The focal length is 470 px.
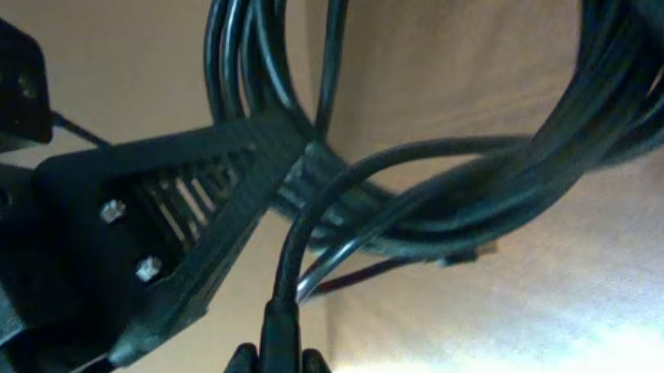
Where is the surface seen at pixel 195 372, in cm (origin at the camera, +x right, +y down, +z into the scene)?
(-23.6, 32.1, 77.4)

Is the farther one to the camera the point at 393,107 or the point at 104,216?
the point at 393,107

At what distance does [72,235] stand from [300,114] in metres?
0.081

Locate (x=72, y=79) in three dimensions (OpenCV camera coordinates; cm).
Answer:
(-43.0, -17.7, 74.2)

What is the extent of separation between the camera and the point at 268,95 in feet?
0.518

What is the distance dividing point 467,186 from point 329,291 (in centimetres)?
70.9

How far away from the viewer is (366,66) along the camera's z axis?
557 millimetres

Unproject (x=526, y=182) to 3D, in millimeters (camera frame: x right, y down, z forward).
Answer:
(57, -1, 145)

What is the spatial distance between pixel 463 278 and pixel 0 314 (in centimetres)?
33.1

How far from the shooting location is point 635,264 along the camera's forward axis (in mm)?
226

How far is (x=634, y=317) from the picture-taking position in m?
0.229

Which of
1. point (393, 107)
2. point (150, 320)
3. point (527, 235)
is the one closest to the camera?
point (150, 320)

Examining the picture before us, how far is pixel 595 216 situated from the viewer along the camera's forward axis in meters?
0.247

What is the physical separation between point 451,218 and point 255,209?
0.061m

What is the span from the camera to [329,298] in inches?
32.84

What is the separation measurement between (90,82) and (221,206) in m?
0.727

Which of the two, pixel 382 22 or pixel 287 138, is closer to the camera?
pixel 287 138

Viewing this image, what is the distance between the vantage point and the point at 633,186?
225 mm

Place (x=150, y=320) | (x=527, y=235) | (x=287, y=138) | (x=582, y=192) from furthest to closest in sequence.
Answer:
(x=527, y=235) > (x=582, y=192) > (x=287, y=138) > (x=150, y=320)

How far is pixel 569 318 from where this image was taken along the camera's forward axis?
26.8 cm

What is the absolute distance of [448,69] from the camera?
37.7 centimetres

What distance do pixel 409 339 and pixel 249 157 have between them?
1.296 ft

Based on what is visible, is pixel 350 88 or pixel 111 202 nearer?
pixel 111 202
